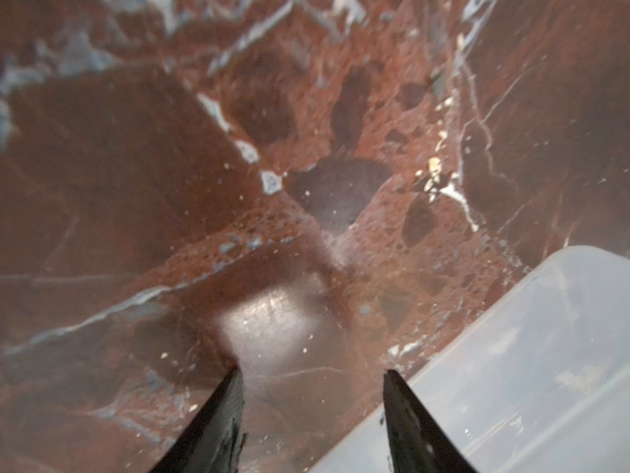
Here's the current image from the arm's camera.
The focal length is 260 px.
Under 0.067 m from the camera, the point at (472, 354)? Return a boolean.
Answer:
false
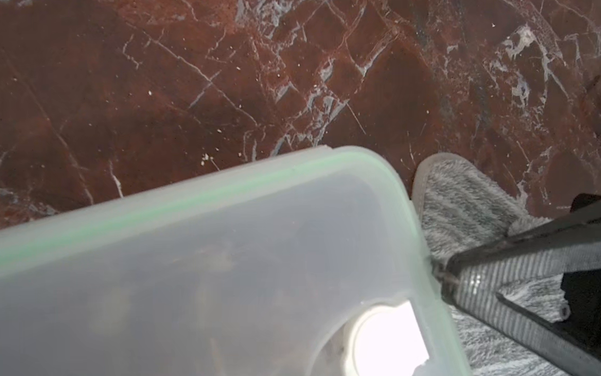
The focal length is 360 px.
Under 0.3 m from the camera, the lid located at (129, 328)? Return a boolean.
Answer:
true
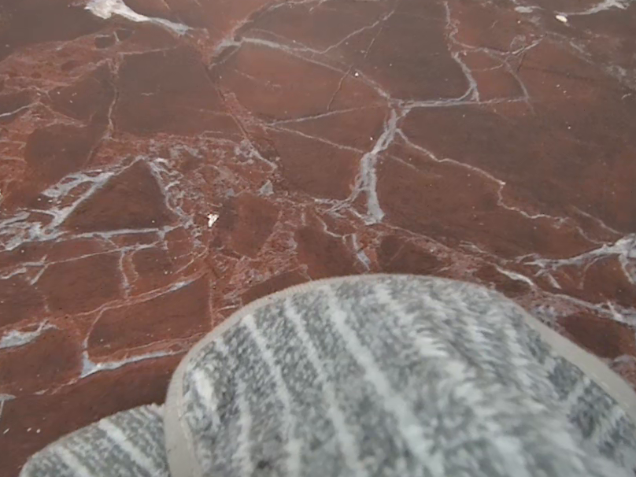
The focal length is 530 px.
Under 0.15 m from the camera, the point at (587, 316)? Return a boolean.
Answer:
false
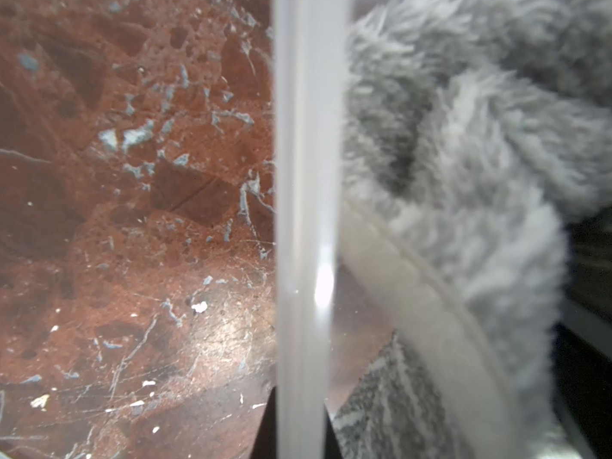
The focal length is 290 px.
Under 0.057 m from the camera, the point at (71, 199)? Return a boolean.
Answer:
false
